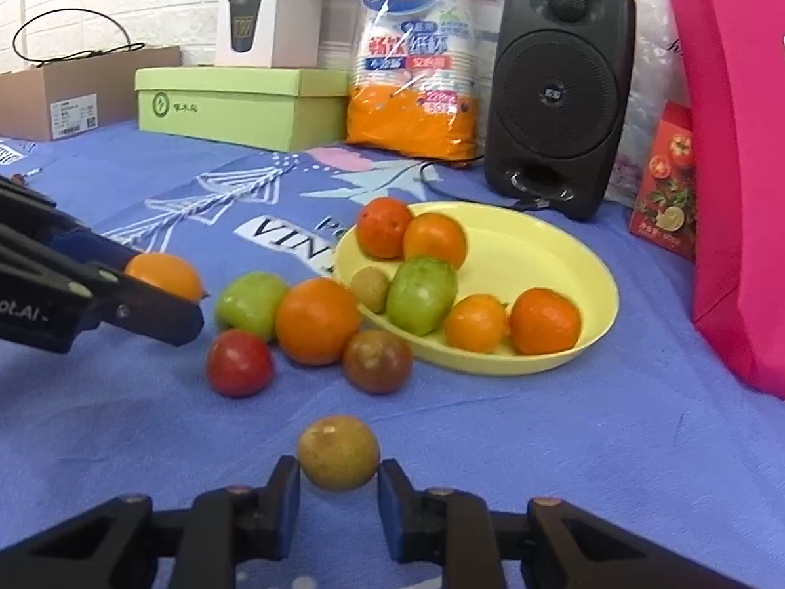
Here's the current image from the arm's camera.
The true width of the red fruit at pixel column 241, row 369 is 3 centimetres.
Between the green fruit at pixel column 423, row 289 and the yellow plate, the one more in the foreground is the green fruit.
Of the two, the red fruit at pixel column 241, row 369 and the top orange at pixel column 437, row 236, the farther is the top orange.
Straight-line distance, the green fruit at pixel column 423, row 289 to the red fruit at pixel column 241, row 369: 11 centimetres.
